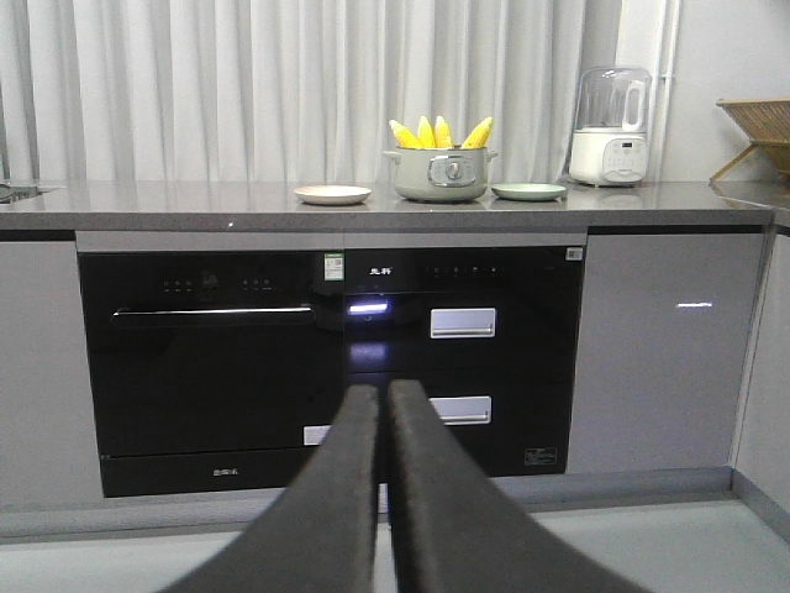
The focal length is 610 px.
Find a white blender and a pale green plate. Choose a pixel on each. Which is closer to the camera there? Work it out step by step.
White blender: pixel (611, 127), depth ≈ 192.7 cm
Pale green plate: pixel (530, 190), depth ≈ 164.8 cm
Compare the depths: 164.8 < 192.7
Closer: pale green plate
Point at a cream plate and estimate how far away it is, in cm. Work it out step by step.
Location: (331, 193)
Edge pixels: (295, 195), (368, 195)
Size in pixels = 368 - 295 = 73 px
True size ≈ 17.6 cm
Distance from the camera = focal length · true size / size in pixels = 610 · 17.6 / 73 = 147.1 cm
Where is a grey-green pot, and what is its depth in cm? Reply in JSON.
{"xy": [441, 173], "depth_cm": 147.2}
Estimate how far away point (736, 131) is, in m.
2.100
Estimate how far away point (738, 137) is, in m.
2.107
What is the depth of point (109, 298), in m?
1.366
